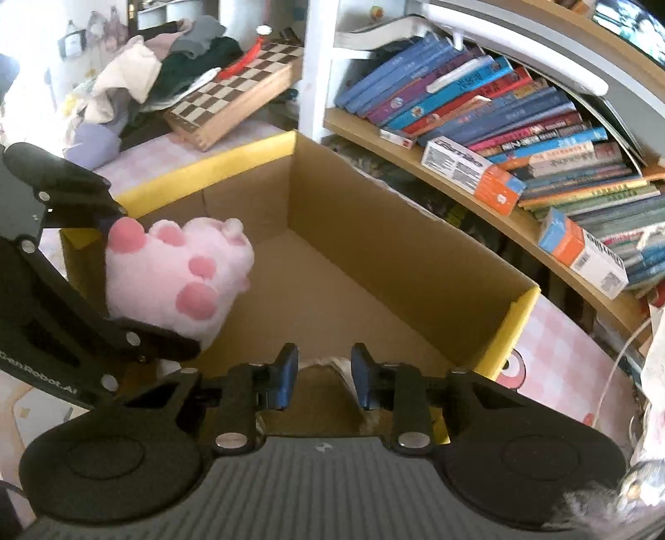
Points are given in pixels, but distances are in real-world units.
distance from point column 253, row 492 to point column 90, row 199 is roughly 6.8in
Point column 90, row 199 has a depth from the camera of 5.4in.
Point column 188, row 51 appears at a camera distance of 18.2in.
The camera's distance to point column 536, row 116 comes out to 11.2in.
